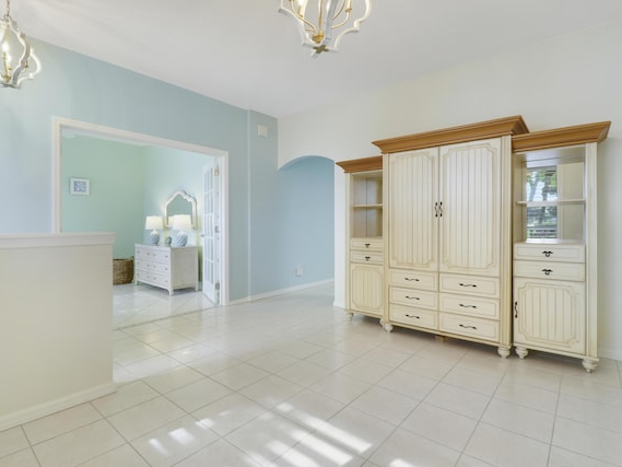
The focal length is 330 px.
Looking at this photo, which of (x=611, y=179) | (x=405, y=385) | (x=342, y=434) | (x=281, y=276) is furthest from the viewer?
(x=281, y=276)

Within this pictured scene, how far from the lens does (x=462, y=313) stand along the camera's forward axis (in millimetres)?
2920

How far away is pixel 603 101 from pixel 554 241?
1204 millimetres

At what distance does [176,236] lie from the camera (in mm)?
6232

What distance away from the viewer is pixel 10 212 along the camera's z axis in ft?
9.09

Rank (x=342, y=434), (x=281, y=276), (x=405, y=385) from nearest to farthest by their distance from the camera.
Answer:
(x=342, y=434), (x=405, y=385), (x=281, y=276)

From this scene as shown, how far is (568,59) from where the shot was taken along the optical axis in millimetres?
2842

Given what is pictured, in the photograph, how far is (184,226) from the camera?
18.9 ft

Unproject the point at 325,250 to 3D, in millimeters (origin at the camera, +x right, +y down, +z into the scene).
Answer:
(266, 329, 6151)

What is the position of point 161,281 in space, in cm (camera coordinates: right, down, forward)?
(-249, 80, 541)

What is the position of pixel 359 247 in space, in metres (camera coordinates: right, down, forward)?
(0.55, 0.16, 3.75)

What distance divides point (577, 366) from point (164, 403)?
3.04 meters

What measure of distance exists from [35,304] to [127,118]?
2.29 m

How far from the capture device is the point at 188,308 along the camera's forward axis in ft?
14.3

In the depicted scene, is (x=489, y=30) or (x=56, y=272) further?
(x=489, y=30)

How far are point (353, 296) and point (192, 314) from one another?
79.5 inches

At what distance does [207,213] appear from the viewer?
16.3 ft

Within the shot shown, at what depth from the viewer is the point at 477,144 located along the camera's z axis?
2.83m

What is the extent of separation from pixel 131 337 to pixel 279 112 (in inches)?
137

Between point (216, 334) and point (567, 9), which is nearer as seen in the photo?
point (567, 9)

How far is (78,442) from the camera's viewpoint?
166 centimetres

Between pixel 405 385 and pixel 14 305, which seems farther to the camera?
pixel 405 385

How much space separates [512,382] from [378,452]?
4.32 ft
